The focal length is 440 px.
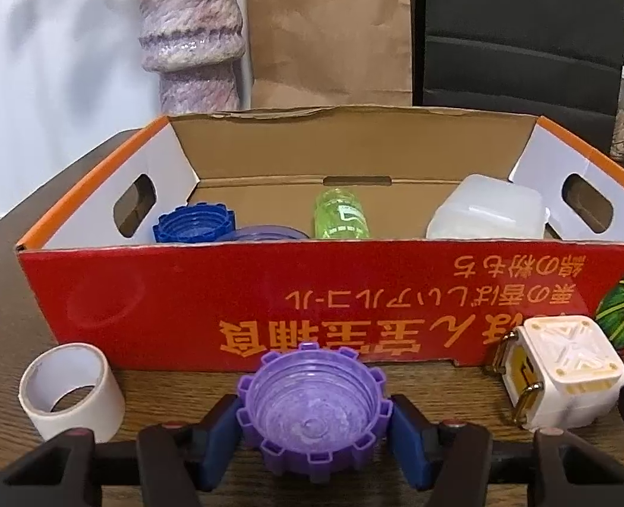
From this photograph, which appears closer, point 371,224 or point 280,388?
point 280,388

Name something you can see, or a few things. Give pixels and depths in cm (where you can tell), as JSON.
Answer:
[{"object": "clear container", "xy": [488, 214]}, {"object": "blue lid", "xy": [192, 227], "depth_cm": 28.7}, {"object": "purple toothed lid", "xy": [313, 412], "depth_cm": 14.8}, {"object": "red cardboard box", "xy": [177, 309], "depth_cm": 17.6}, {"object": "cream cube-shaped box", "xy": [561, 371], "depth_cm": 14.9}, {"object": "green bottle", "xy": [340, 214], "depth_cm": 26.1}]

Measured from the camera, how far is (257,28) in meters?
0.532

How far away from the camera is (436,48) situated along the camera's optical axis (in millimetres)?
457

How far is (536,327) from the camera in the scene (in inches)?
6.73

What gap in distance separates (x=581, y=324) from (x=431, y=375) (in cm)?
7.4

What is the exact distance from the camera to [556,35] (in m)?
0.423

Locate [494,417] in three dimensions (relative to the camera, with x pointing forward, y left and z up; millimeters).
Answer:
(171, -79, -69)

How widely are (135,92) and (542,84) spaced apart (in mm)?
583

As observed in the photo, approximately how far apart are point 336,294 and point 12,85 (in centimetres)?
79.7

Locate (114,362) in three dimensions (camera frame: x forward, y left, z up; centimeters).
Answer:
(19.7, 9.7, -5.1)

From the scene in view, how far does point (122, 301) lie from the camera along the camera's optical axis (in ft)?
0.571

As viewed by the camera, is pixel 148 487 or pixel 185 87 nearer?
pixel 148 487

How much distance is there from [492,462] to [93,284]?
0.527ft

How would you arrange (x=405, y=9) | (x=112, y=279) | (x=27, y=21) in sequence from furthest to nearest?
(x=27, y=21)
(x=405, y=9)
(x=112, y=279)

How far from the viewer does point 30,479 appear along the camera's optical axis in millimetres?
68

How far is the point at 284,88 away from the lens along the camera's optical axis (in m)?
0.554

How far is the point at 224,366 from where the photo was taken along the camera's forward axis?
19.6cm
